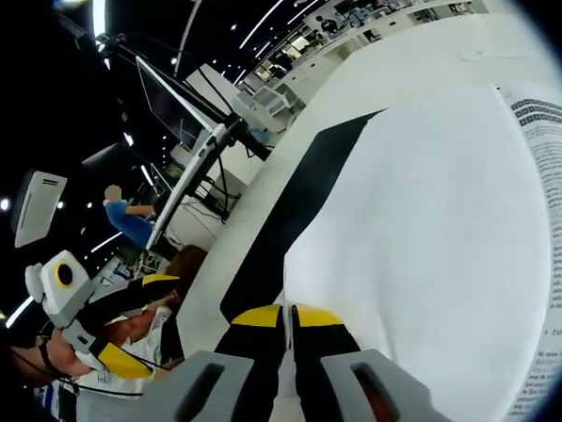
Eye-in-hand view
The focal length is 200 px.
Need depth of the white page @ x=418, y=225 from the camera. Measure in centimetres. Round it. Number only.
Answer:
10
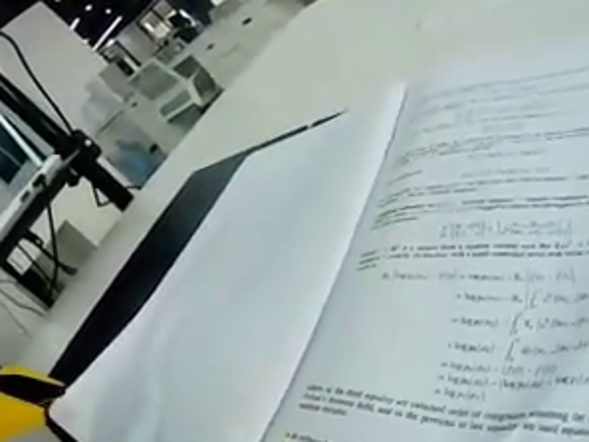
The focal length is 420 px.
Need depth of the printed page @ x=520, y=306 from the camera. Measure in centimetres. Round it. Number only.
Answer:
12
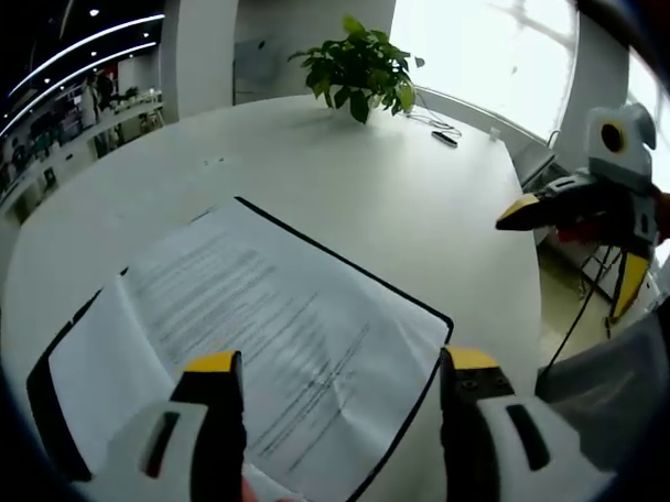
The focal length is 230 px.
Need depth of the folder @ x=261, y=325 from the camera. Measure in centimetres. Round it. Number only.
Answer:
17
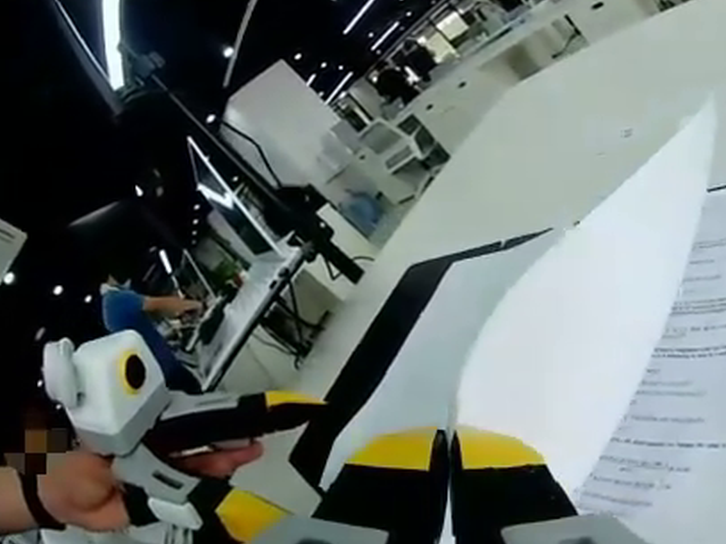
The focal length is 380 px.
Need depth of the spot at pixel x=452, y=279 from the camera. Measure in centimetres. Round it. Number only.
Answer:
42
